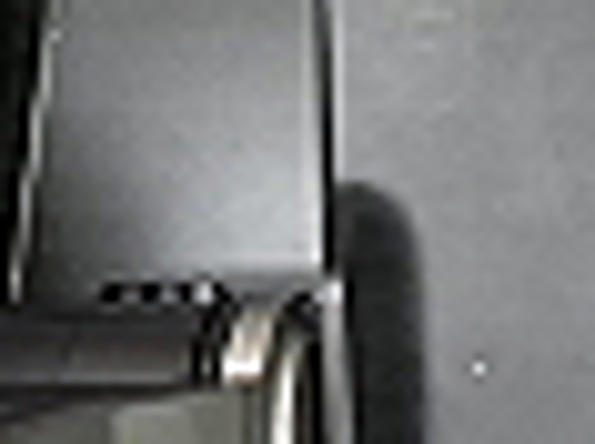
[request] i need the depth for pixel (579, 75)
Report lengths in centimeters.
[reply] Looks like 40.2 centimeters.
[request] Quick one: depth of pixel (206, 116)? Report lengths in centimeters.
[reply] The camera is 48.4 centimeters from pixel (206, 116).
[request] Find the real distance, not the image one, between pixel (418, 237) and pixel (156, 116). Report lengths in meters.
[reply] Roughly 0.167 meters.
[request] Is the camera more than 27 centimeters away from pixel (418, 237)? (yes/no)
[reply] yes
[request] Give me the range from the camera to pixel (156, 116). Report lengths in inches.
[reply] It's roughly 19.4 inches from the lens.
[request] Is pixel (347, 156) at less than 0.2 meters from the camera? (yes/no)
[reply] no
